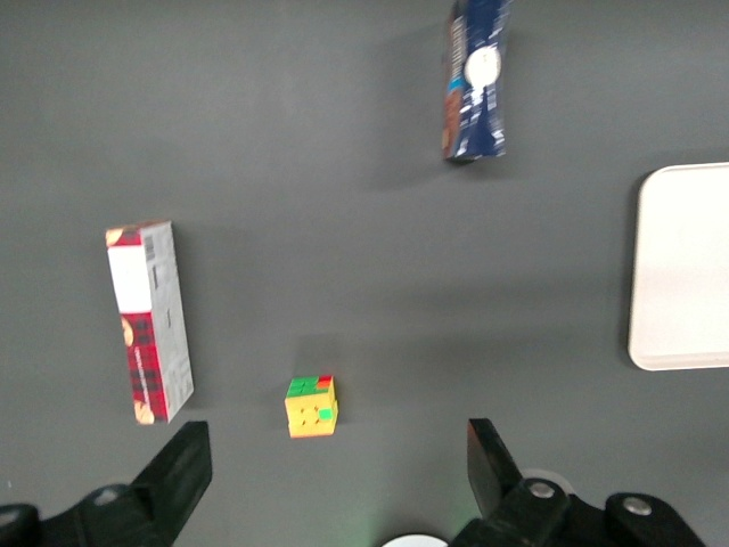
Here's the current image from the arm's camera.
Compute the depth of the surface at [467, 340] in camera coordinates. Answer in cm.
Around 58.8 centimetres.
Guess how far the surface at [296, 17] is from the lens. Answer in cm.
Somewhere near 49.9 centimetres.
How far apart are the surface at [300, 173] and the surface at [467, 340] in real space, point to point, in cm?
About 30.5 centimetres.
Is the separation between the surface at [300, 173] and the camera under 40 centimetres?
no
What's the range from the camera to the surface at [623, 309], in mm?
The camera is 575 millimetres from the surface at [623, 309].
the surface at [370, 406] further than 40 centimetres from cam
yes
